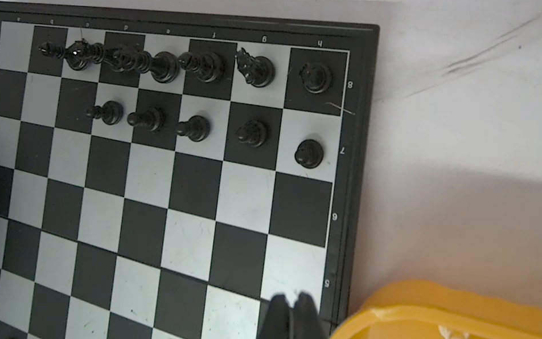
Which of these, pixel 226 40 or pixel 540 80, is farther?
pixel 226 40

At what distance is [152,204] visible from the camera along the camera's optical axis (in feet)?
0.876

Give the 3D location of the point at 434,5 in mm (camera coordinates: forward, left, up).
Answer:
(210, -97, 91)

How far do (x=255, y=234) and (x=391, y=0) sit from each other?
0.157m

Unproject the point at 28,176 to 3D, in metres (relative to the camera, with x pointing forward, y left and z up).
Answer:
(0.306, 0.184, -0.002)

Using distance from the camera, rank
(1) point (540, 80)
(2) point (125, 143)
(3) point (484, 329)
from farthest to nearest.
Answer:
(2) point (125, 143), (1) point (540, 80), (3) point (484, 329)

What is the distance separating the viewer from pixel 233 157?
243mm

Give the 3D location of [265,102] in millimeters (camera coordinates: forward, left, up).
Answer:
(232, 4, 39)

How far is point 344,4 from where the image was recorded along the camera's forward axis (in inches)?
8.98

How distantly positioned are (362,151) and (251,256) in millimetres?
91

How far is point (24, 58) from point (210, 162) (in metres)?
0.180

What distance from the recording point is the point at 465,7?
20.4 centimetres

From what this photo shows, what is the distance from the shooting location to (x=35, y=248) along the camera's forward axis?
12.12 inches

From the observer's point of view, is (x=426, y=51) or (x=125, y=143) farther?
(x=125, y=143)

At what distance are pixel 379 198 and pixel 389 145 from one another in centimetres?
3.1

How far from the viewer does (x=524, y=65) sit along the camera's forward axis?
19.8 cm

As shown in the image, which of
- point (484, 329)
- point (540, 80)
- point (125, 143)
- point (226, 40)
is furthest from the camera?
point (125, 143)

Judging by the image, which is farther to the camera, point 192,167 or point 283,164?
point 192,167

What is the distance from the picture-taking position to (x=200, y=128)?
0.791ft

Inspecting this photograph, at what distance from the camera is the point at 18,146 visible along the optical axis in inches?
12.10

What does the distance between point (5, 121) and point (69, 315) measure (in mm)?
148

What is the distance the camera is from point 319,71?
0.664 feet

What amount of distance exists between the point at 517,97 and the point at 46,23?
328mm
